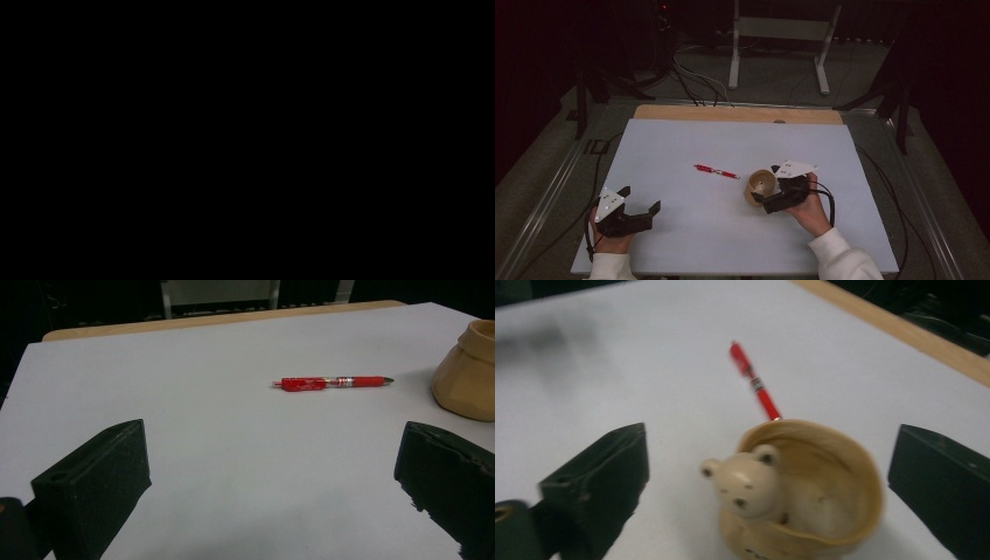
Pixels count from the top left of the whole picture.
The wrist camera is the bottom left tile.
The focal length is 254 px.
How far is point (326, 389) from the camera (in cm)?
29.3
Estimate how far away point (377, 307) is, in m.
0.62
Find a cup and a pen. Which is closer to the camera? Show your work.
Cup: at (466, 374), depth: about 25.0 cm
Pen: at (332, 383), depth: about 29.0 cm
Compare the depths: 25.0 < 29.0
Answer: cup
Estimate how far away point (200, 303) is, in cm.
169.3
